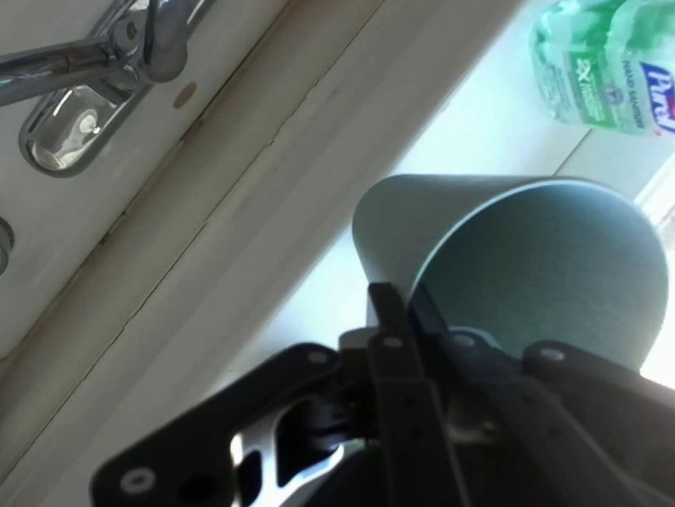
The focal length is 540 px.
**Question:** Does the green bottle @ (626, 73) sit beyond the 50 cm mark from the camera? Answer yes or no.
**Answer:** no

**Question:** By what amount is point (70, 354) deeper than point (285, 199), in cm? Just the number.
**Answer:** 7.4

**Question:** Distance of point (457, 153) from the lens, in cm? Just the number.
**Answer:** 32.0

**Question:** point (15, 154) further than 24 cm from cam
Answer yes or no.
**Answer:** yes

